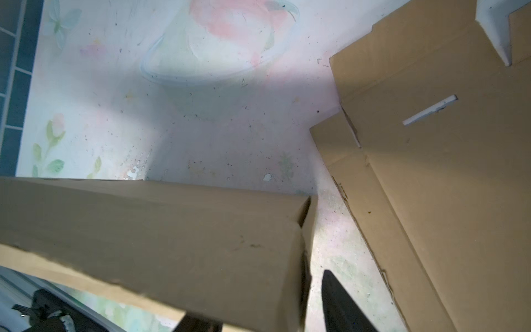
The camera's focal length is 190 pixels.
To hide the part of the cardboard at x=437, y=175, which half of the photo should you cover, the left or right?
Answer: Right
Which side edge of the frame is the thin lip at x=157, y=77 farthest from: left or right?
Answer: Right
